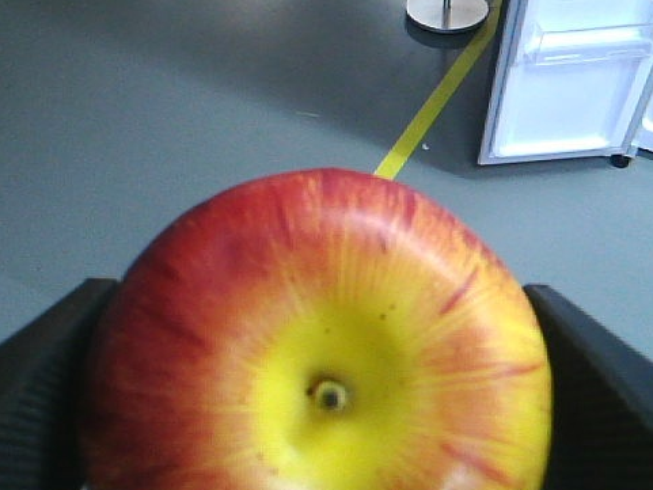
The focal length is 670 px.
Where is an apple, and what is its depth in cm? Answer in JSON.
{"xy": [318, 346], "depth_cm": 9.6}
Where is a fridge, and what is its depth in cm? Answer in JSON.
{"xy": [626, 52], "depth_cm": 142.0}
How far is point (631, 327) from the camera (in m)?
1.378
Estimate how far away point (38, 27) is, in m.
2.304
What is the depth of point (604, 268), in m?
1.486
